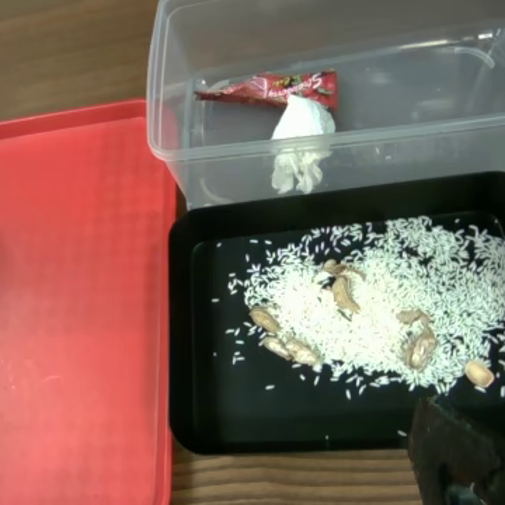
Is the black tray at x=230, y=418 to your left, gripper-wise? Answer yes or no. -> no
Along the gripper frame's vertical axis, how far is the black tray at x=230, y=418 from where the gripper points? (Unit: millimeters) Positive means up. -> -180
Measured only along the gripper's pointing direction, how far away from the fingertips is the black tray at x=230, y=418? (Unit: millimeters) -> 182
